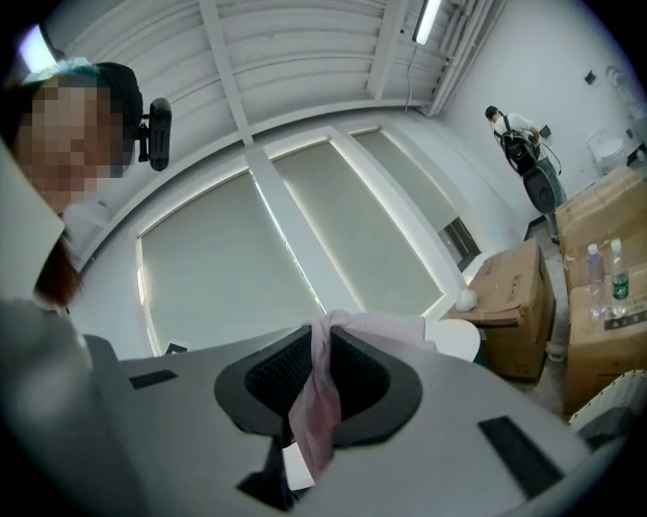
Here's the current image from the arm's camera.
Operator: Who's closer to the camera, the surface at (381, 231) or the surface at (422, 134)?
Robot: the surface at (381, 231)
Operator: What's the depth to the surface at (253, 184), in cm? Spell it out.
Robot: one hundred thirty-five centimetres
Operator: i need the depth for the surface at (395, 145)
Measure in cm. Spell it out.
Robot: one hundred sixty-three centimetres
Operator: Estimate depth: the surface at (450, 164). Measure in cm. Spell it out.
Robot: one hundred thirty-seven centimetres
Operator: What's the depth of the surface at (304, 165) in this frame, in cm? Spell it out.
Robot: one hundred forty-three centimetres
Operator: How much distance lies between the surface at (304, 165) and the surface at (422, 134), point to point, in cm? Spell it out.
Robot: one hundred sixty-two centimetres
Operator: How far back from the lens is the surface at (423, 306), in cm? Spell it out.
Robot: one hundred sixteen centimetres
